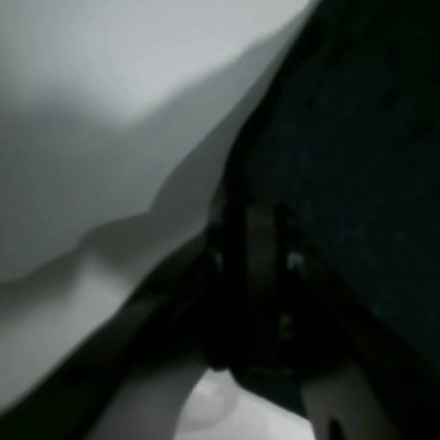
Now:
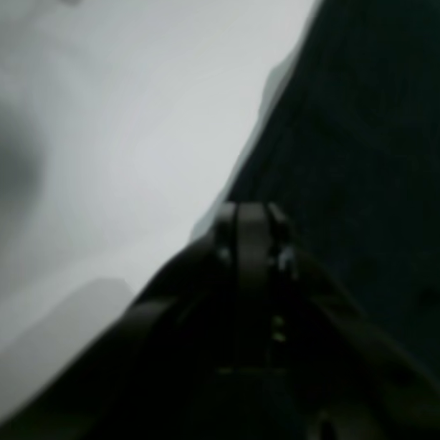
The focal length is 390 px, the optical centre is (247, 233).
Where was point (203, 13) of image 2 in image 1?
out of view
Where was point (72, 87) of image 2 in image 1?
out of view
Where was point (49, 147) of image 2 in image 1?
out of view
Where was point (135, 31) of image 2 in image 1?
out of view
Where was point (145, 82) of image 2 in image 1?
out of view
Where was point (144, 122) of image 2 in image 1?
out of view
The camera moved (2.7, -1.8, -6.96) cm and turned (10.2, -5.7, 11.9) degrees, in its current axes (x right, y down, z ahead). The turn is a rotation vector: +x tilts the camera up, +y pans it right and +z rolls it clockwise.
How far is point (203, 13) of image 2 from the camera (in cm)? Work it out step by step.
Match in image 1: out of view, so can't triangulate
Estimated depth ≈ 23.7 cm
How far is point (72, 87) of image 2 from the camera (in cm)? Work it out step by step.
Match in image 1: out of view, so can't triangulate
Estimated depth ≈ 21.6 cm
